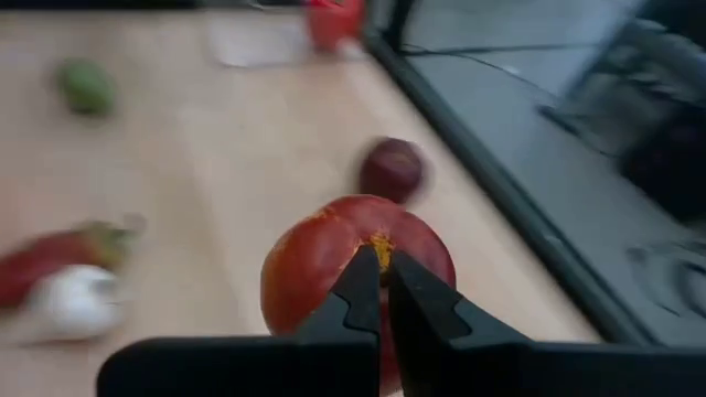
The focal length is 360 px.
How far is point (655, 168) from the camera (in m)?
1.95
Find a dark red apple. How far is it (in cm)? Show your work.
Pixel: (391, 176)
Opposite edges: (362, 161), (423, 178)
Span in the image = sqrt((423 - 362)^2 + (178 - 161)^2) = 63 px
Physical span: about 5.7 cm
Depth = focal length * physical span / span in the image = 360 * 5.7 / 63 = 32.6 cm
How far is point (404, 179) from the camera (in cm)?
31.7
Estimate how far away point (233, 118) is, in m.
0.42
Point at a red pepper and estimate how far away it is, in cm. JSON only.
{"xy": [334, 15], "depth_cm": 48.6}
